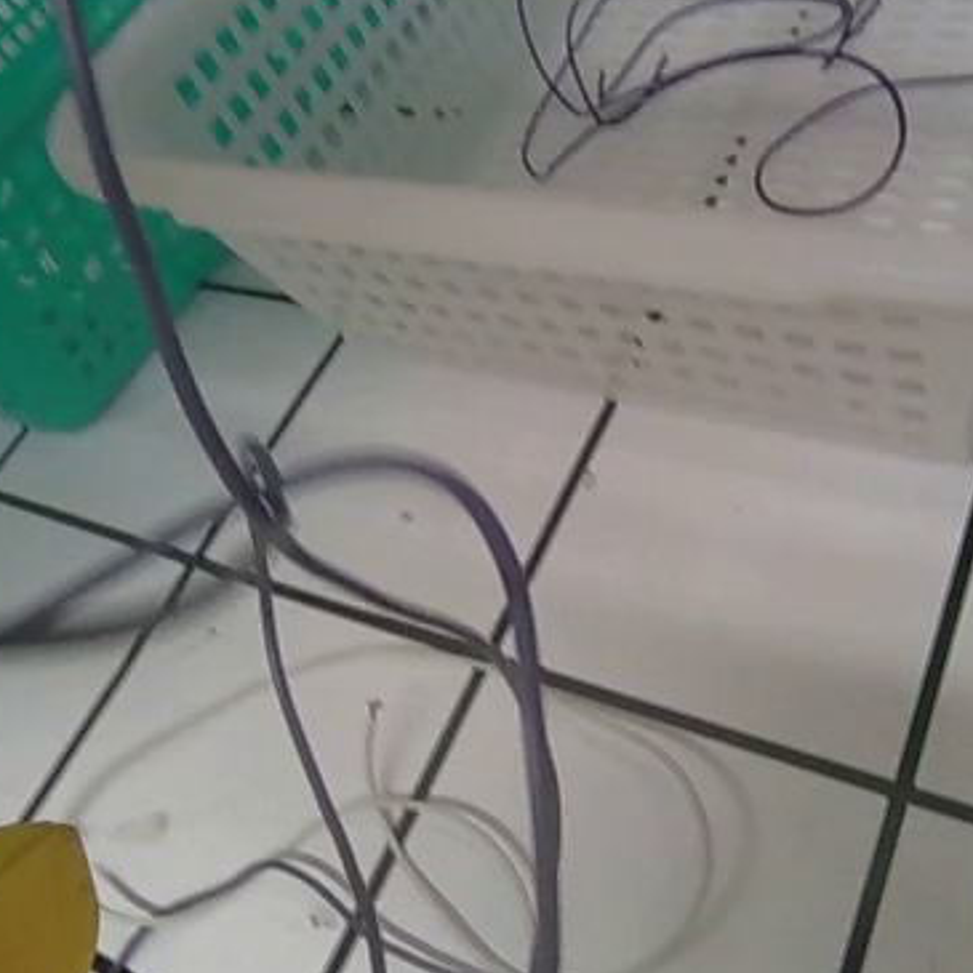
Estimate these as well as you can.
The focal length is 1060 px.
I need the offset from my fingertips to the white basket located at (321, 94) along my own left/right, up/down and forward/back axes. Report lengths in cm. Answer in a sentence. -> It's 6.2 cm to the left, 3.6 cm up and 27.2 cm forward.
